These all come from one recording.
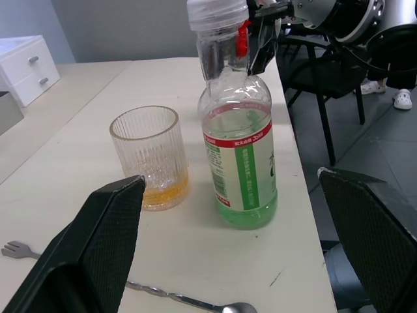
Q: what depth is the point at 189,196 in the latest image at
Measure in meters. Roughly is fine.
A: 0.30
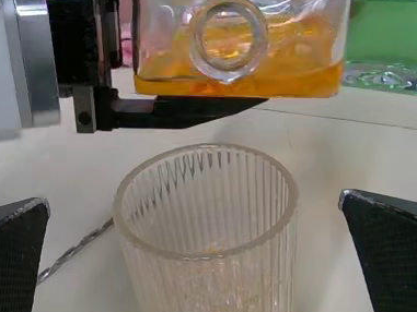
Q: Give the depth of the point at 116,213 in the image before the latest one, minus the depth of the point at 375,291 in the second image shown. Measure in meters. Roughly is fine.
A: -0.02
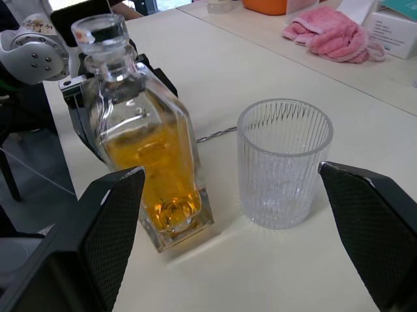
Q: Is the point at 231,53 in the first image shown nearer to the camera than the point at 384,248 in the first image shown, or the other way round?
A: point at 384,248 in the first image shown
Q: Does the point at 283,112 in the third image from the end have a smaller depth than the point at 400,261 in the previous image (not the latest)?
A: no
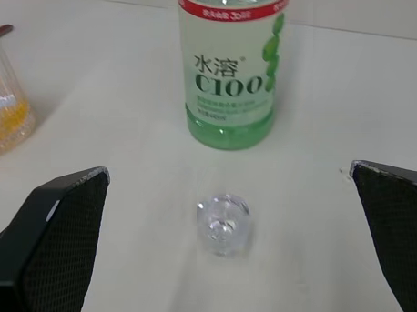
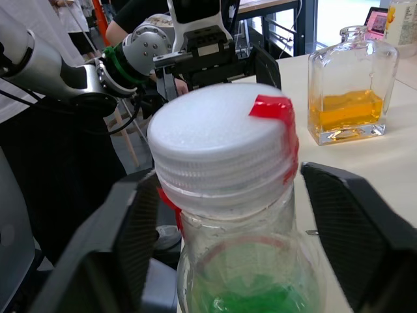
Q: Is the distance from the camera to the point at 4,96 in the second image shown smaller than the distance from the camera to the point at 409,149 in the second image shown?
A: yes
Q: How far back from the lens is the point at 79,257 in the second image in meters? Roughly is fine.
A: 0.27
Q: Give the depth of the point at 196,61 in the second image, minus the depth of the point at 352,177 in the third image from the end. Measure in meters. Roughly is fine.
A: 0.09
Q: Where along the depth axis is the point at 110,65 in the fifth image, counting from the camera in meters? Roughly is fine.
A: 0.35
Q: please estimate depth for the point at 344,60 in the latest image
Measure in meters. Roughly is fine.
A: 0.31
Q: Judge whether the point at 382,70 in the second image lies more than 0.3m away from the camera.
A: yes
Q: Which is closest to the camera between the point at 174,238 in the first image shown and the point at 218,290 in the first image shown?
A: point at 218,290 in the first image shown
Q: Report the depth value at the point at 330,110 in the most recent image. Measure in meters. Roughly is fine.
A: 0.34
